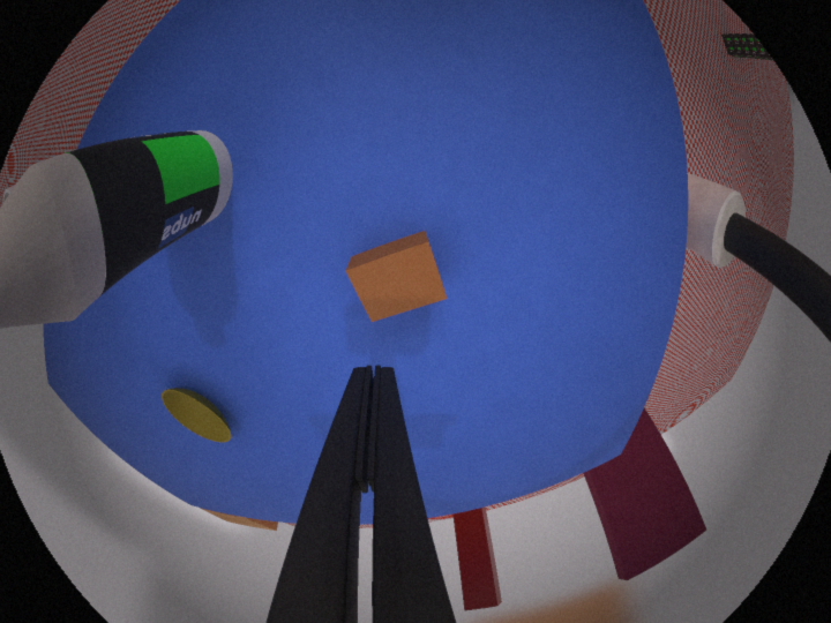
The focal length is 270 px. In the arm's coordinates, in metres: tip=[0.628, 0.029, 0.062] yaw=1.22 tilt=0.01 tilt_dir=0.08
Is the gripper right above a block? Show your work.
Block: at (396, 277)
Spot straight below the gripper: (384, 275)
Error right in the image: about 0.007 m
Error up in the image: about -0.001 m
Image right, in the arm's axes = (cos(yaw), sin(yaw)) = (cos(1.22), sin(1.22)) = (0.344, 0.939)
Image up, in the arm's axes = (-sin(yaw), cos(yaw)) = (-0.939, 0.344)
Move = error right * image right + error up * image up = 0.007 * (0.344, 0.939) + (-0.001) * (-0.939, 0.344) = (0.003, 0.006) m
New position = tip + move = (0.628, 0.029) + (0.003, 0.006) = (0.631, 0.035) m
Distance to move = sqrt(0.003^2 + 0.006^2) = 0.007 m
Lined up (within 0.02 m)? 0.007 < 0.02, so yes
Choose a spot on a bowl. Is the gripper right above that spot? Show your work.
Bowl: at (196, 413)
Spot straight below the gripper: (384, 275)
Error right in the image: about -0.273 m
Error up in the image: about -0.189 m
Image right, in the arm's axes = (cos(yaw), sin(yaw)) = (cos(1.22), sin(1.22)) = (0.344, 0.939)
Image up, in the arm's axes = (-sin(yaw), cos(yaw)) = (-0.939, 0.344)
Move = error right * image right + error up * image up = -0.273 * (0.344, 0.939) + (-0.189) * (-0.939, 0.344) = (0.084, -0.321) m
New position = tip + move = (0.628, 0.029) + (0.084, -0.321) = (0.712, -0.292) m
Distance to move = sqrt(0.084^2 + (-0.321)^2) = 0.332 m
Lined up (within 0.02 m)? 0.332 >= 0.02, so no
